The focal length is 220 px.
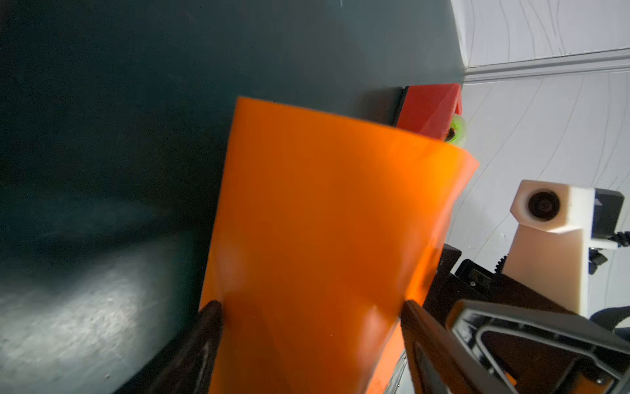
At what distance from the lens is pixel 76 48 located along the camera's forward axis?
80 millimetres

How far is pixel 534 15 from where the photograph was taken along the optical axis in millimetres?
412

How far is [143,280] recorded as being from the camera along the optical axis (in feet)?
0.361

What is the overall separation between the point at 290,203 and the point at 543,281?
20.1 centimetres

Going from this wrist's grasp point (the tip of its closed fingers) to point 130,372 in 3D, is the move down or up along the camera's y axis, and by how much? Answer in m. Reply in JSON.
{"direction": "down", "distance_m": 0.036}

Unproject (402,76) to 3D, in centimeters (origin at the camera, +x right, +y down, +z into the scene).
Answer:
(12.3, -14.2, 29.3)

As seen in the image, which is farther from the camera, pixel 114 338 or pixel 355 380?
pixel 114 338

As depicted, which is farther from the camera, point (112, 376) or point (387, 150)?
point (112, 376)

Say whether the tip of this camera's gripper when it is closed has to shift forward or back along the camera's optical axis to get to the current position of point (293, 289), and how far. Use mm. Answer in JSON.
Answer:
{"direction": "back", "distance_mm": 20}

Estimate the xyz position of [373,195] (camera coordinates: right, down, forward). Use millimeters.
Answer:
(20, 1, 68)

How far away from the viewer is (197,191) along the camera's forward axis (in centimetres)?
12.2

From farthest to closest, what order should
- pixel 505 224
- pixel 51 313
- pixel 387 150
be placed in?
pixel 505 224, pixel 51 313, pixel 387 150

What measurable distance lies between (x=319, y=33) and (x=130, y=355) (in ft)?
0.726

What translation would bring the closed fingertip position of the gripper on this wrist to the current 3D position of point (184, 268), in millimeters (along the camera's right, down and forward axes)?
(-70, -10, 31)

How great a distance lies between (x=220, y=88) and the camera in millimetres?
121

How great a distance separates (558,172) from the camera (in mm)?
491

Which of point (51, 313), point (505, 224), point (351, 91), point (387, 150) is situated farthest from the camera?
point (505, 224)

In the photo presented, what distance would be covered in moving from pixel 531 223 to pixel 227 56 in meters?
0.224

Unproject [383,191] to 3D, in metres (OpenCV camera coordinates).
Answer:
(0.023, 0.000, 0.068)

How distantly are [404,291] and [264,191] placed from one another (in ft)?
0.205

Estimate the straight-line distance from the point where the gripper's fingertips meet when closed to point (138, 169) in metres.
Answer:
0.098

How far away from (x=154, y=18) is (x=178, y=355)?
12.2cm

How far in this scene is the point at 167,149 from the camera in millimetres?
107

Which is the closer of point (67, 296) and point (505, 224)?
point (67, 296)

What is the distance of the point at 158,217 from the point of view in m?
0.110

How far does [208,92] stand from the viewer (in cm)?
11.7

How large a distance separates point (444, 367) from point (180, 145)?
0.134m
